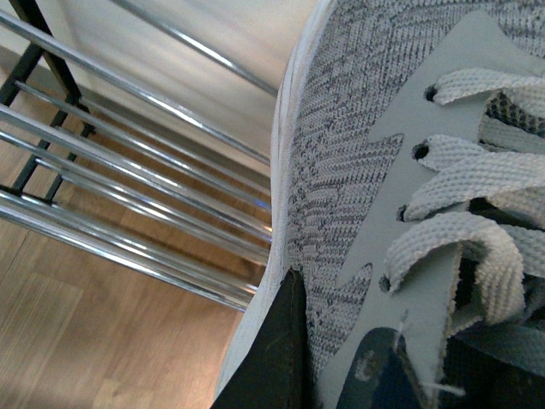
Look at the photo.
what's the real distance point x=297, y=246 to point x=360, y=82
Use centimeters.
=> 4.5 centimeters
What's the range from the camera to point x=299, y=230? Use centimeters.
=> 9.1 centimeters
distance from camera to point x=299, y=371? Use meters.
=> 0.062 meters
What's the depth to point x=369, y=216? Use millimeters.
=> 72 millimeters
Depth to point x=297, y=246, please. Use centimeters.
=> 9.0 centimeters
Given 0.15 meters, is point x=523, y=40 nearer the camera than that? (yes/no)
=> Yes
